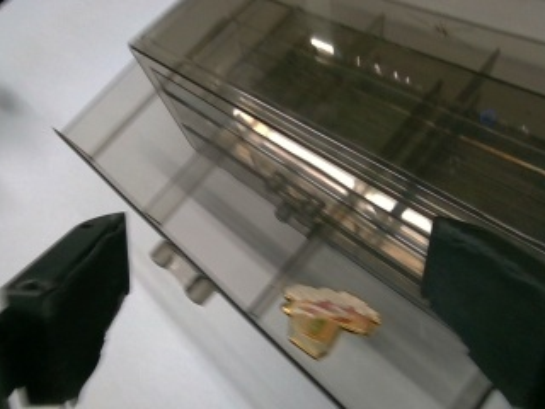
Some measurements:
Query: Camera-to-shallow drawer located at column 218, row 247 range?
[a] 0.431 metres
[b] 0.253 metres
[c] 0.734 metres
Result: b
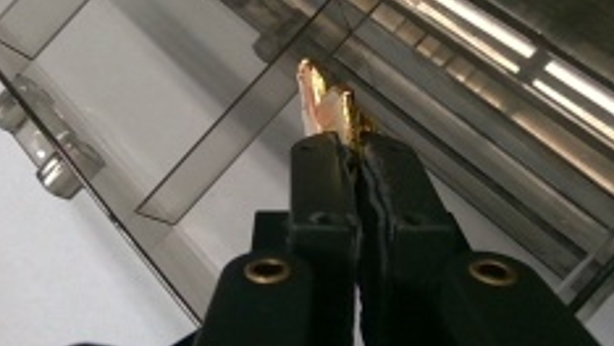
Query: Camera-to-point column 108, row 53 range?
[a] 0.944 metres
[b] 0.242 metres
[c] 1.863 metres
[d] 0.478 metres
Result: b
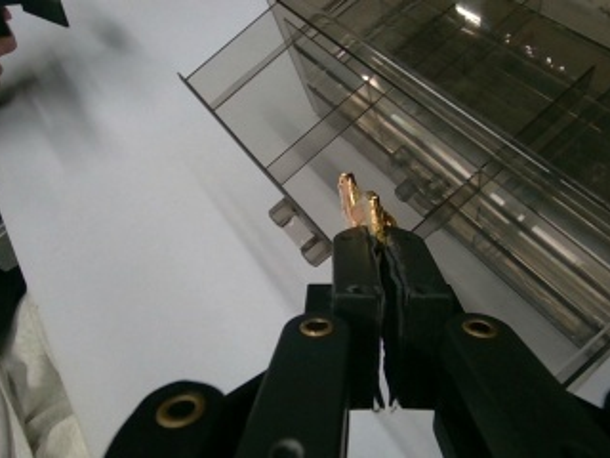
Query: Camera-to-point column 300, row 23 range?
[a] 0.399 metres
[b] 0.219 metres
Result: b
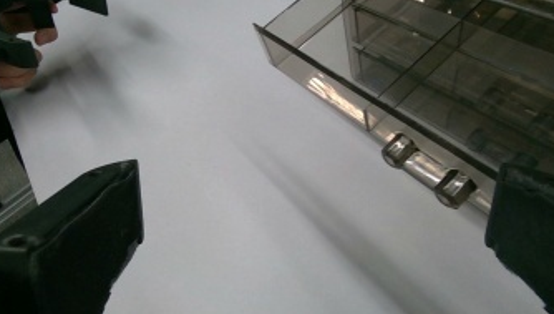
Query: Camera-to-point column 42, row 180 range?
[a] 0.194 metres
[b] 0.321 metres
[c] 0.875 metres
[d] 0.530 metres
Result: b
